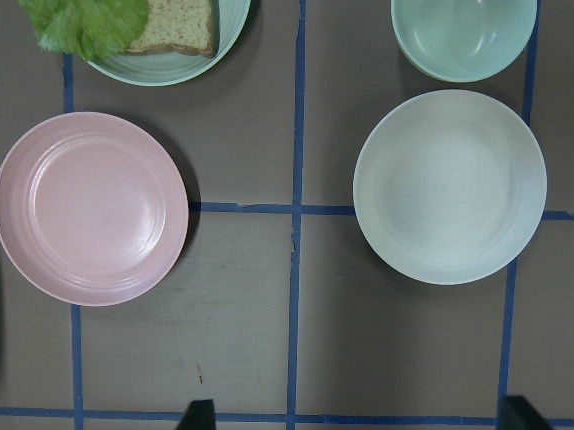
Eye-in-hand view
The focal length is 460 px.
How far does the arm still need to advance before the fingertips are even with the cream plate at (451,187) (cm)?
35.1
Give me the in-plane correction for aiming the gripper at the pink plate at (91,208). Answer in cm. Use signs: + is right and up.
-25.9, +5.5
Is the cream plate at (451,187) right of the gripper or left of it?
right
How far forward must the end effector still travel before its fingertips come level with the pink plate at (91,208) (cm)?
34.6
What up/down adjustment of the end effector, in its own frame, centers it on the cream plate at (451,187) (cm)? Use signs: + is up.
+7.7
